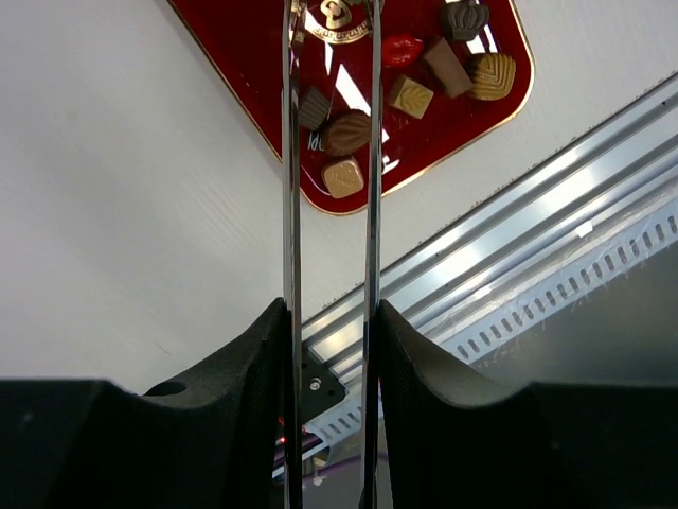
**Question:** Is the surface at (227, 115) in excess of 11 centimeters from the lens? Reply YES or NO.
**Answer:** YES

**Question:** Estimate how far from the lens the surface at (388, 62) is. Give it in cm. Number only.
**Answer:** 25.3

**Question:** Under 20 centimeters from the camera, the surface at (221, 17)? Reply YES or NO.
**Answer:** NO

